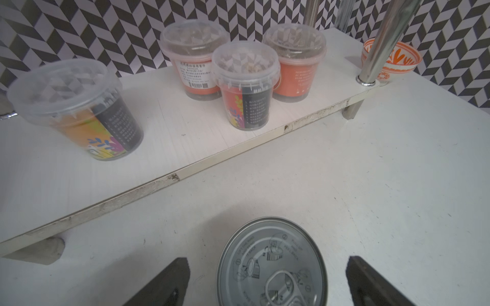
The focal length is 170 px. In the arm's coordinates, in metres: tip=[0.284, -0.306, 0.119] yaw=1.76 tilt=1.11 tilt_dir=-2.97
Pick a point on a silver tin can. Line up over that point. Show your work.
Silver tin can: at (271, 254)
Spot straight below the gripper: (257, 267)
Gap right in the picture ≈ 0.010 m
Gap up in the picture ≈ 0.007 m
Picture right, in the arm's axes = (cos(yaw), sin(yaw)) = (cos(1.76), sin(1.76)) = (-0.188, 0.982)
Picture up, in the arm's axes = (-sin(yaw), cos(yaw)) = (-0.982, -0.188)
Move = gap right × picture right + gap up × picture up = 0.010 × (-0.188, 0.982) + 0.007 × (-0.982, -0.188) = (-0.009, 0.009) m
Goal = tip + move = (0.284, -0.306) + (-0.009, 0.009) = (0.275, -0.297) m
Length of the move = √((-0.009)² + 0.009²) = 0.013 m
Lined up already (within 0.02 m)? 0.013 < 0.02, so yes
